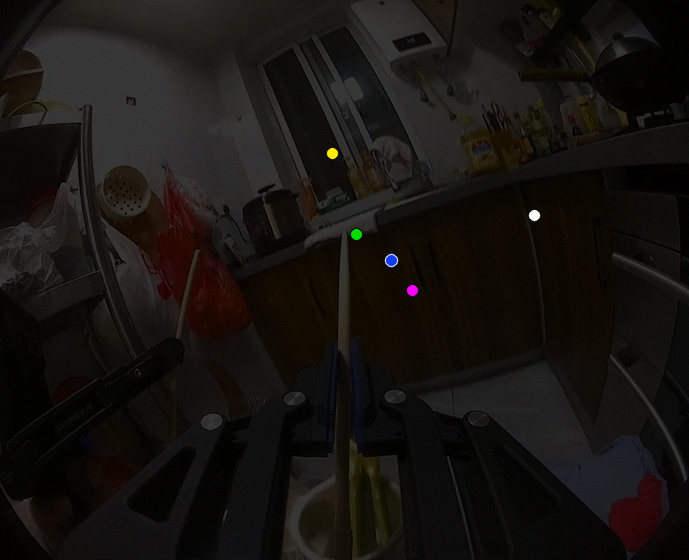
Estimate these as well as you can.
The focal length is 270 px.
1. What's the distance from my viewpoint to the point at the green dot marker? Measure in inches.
36.1 inches
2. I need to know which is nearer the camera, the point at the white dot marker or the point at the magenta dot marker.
The point at the white dot marker
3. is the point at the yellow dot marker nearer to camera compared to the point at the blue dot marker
No
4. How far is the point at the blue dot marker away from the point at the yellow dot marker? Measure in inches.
39.0 inches
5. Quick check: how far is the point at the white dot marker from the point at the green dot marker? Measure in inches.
24.2 inches
